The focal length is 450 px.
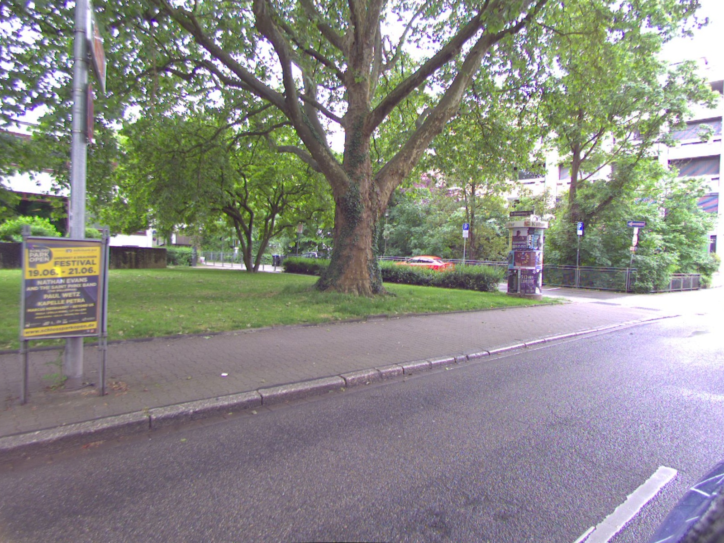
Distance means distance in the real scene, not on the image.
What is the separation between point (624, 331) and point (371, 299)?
234 inches

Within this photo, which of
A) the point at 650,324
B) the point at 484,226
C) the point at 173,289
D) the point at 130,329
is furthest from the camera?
the point at 484,226

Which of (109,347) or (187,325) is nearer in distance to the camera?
(109,347)

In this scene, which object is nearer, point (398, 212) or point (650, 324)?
point (650, 324)

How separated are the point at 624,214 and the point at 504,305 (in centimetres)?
1591

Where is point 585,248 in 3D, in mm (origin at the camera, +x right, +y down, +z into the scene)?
(12451, -1258, 25605)

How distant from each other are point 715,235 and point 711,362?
33915 mm

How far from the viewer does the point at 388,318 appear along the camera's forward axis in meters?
10.2

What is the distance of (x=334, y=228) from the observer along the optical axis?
12.6 metres

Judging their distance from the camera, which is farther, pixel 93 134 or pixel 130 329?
pixel 130 329

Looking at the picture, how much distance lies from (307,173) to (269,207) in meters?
3.71

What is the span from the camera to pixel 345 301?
11.1 m

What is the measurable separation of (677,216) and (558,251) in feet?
41.9

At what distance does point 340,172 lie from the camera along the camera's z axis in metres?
11.6

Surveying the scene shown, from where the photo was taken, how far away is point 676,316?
1474 cm

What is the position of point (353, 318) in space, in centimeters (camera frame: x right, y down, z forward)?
(-20, 97, 967)

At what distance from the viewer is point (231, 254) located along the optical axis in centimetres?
4939

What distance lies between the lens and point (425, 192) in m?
39.9

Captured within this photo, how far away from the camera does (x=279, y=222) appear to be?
30172 millimetres

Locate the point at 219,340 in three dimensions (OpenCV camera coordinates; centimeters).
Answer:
(-230, 107, 713)

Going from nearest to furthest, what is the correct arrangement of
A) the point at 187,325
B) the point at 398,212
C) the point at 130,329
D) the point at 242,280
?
the point at 130,329 < the point at 187,325 < the point at 242,280 < the point at 398,212

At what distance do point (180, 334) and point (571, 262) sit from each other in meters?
23.8

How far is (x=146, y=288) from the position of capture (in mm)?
13415
